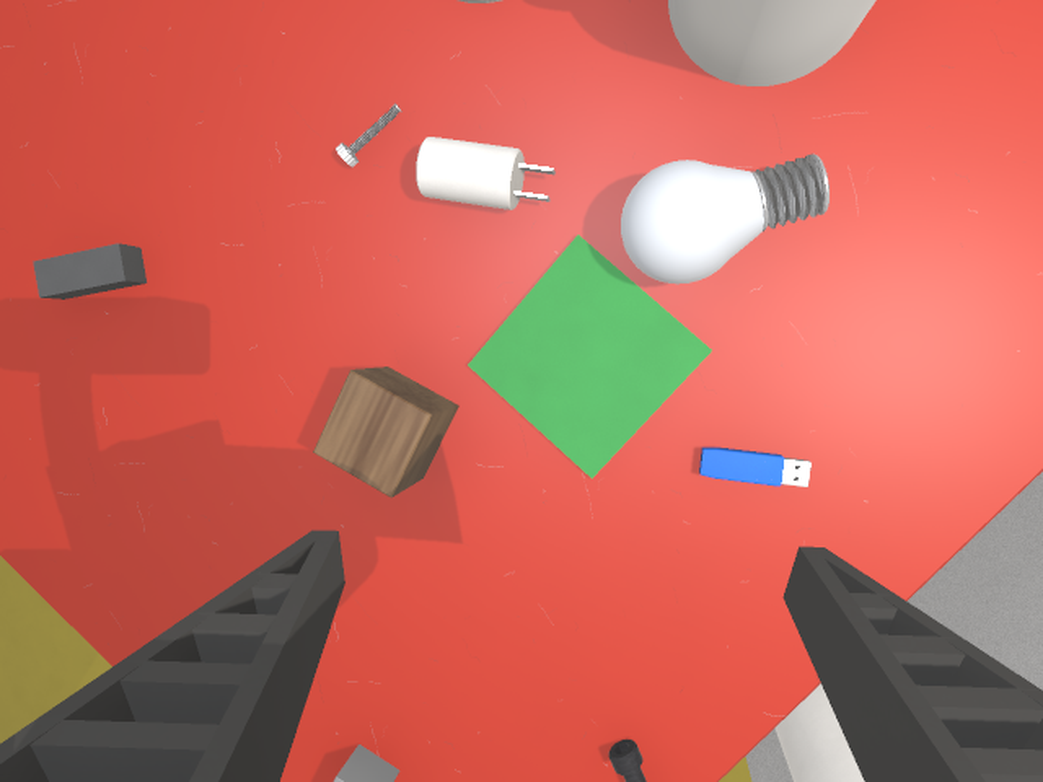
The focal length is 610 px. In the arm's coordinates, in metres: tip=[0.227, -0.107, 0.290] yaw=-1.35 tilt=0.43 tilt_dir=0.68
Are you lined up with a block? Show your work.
Block: at (385, 429)
Spot straight below the gripper: (615, 421)
Offset right in the picture ~ -0.102 m
Offset up in the picture ~ -0.005 m
Picture right, in the arm's axes = (cos(yaw), sin(yaw)) = (cos(-1.35), sin(-1.35)) = (0.219, -0.976)
Picture up, in the arm's axes = (-sin(yaw), cos(yaw)) = (0.976, 0.219)
Move = offset right * picture right + offset up * picture up = -0.102 * (0.219, -0.976) + (-0.005) * (0.976, 0.219) = (-0.027, 0.098) m
Goal = tip + move = (0.227, -0.107) + (-0.027, 0.098) = (0.200, -0.009) m
Length of the move = sqrt((-0.027)**2 + 0.098**2) = 0.102 m
Lined up (within 0.02 m)? 0.102 >= 0.02, so no
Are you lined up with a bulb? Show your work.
Bulb: at (714, 212)
Spot straight below the gripper: (615, 421)
Offset right in the picture ~ 0.036 m
Offset up in the picture ~ 0.091 m
Picture right, in the arm's axes = (cos(yaw), sin(yaw)) = (cos(-1.35), sin(-1.35)) = (0.219, -0.976)
Picture up, in the arm's axes = (-sin(yaw), cos(yaw)) = (0.976, 0.219)
Move = offset right * picture right + offset up * picture up = 0.036 * (0.219, -0.976) + 0.091 * (0.976, 0.219) = (0.097, -0.015) m
Goal = tip + move = (0.227, -0.107) + (0.097, -0.015) = (0.324, -0.122) m
Length of the move = sqrt(0.097**2 + (-0.015)**2) = 0.098 m
Lined up (within 0.02 m)? 0.098 >= 0.02, so no
